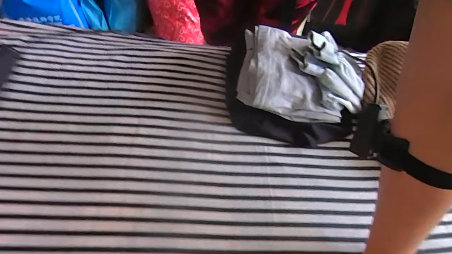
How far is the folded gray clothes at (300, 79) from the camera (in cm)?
53.1
